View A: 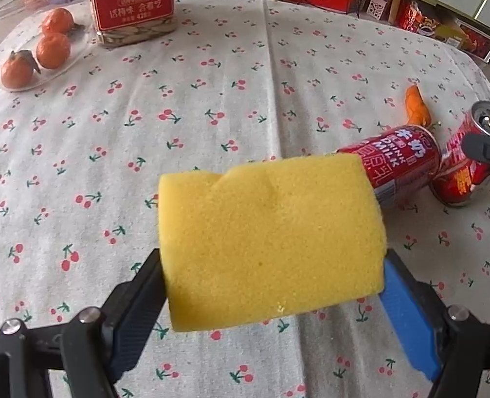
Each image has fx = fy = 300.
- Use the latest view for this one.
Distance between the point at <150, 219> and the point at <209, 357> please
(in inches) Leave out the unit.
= 3.5
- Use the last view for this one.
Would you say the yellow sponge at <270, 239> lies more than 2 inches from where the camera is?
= Yes
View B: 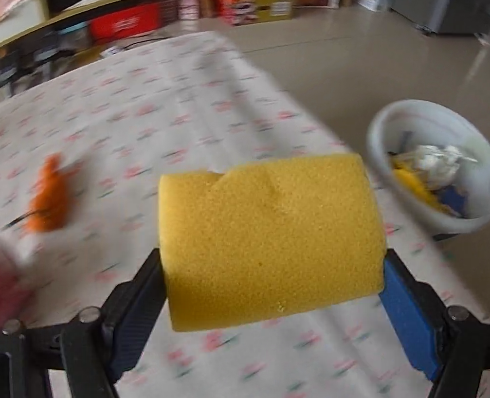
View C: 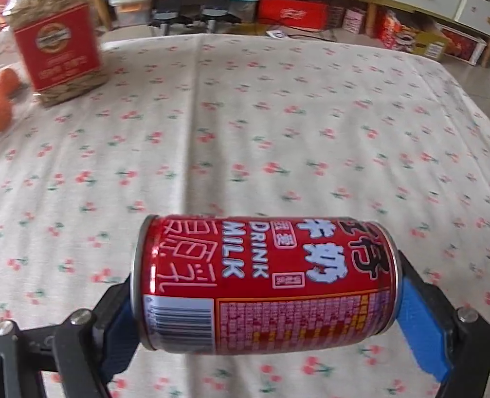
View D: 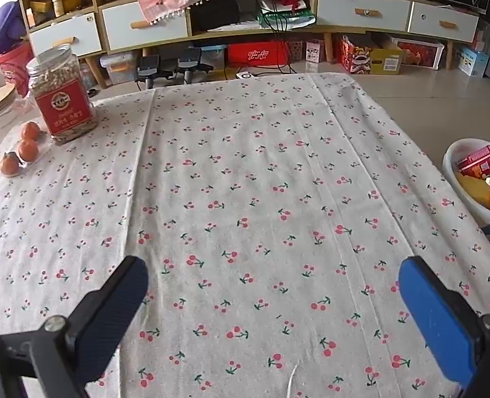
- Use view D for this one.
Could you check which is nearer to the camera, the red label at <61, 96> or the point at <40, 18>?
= red label at <61, 96>
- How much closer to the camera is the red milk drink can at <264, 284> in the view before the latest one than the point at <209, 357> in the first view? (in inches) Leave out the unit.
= 2.3
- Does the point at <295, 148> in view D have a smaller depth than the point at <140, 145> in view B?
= No
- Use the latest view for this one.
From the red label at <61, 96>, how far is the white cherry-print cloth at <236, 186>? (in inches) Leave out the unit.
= 12.4
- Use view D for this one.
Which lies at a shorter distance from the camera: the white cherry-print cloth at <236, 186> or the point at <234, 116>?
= white cherry-print cloth at <236, 186>
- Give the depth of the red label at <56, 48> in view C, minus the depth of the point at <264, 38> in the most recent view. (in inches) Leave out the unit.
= -39.3
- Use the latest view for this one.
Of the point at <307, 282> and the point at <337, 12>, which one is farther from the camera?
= point at <337, 12>
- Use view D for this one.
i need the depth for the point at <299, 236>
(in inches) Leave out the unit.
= 12.0
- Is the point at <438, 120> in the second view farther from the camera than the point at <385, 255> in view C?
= Yes
